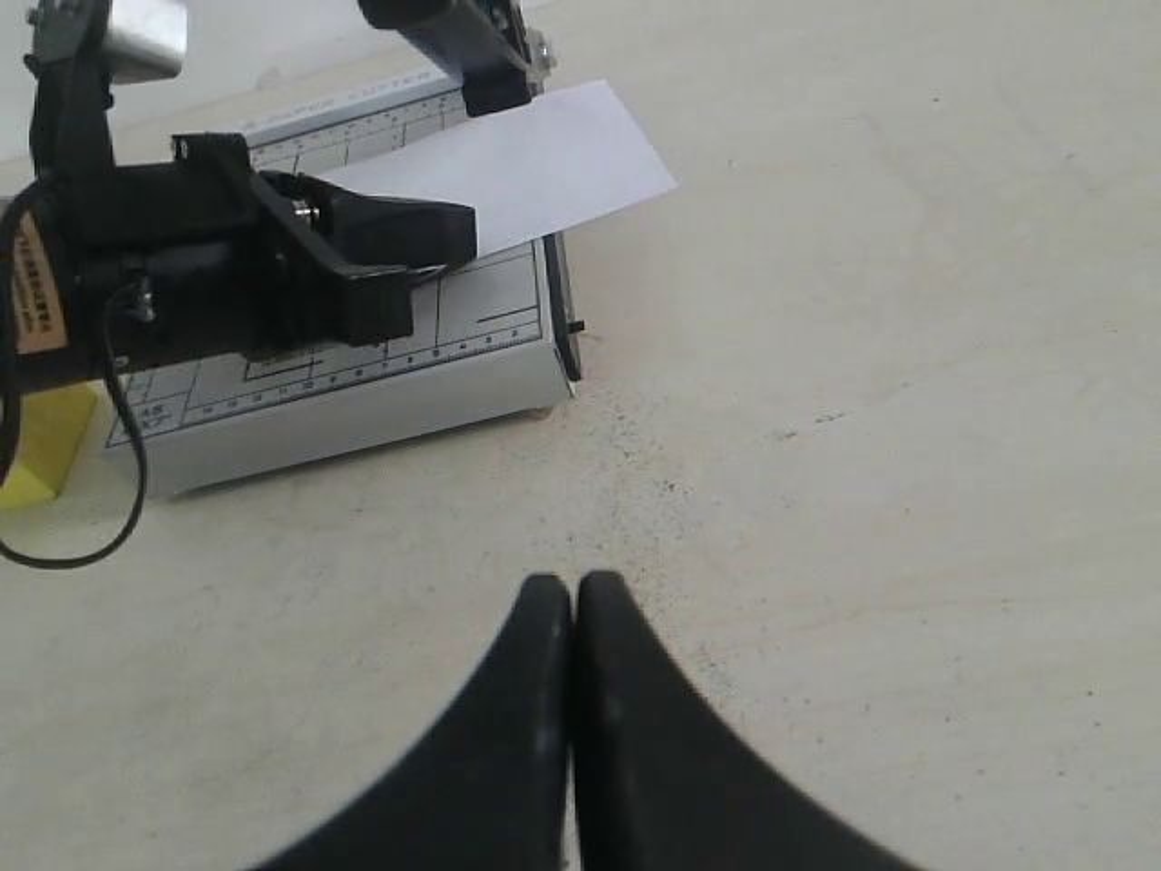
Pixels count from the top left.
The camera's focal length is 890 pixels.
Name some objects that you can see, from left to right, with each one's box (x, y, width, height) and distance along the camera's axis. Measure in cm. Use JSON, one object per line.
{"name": "yellow block", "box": [0, 385, 96, 123], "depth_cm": 39.3}
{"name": "gray paper cutter", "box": [129, 71, 453, 424], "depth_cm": 32.4}

